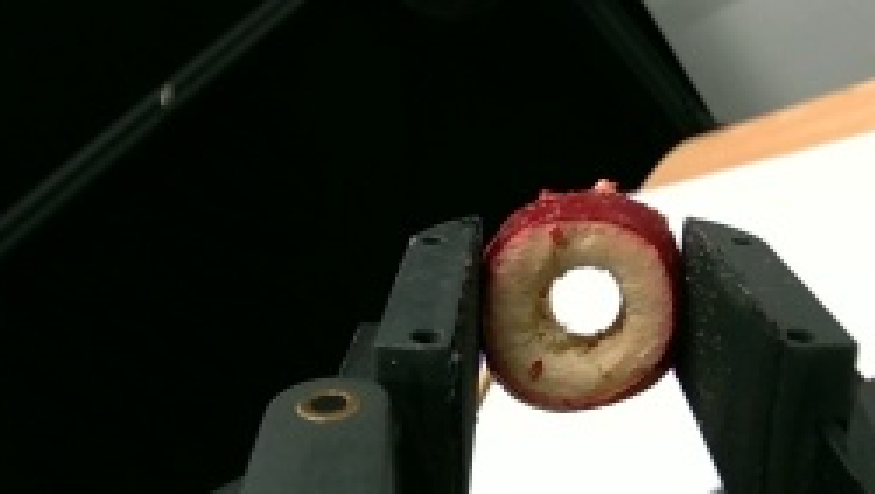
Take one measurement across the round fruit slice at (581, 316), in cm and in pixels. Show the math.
Actual span ≈ 3.1 cm
Edge pixels: (581, 190), (581, 408)
Span in pixels = 408 - 190 = 218 px
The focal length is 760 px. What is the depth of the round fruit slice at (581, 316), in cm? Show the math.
Depth = focal length * actual span / span in pixels = 760 * 3.1 / 218 = 10.8 cm
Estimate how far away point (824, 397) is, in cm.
7.5
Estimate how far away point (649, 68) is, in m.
1.60
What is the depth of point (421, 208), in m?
1.52
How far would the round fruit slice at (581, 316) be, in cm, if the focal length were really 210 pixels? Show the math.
Depth = focal length * actual span / span in pixels = 210 * 3.1 / 218 = 3.0 cm
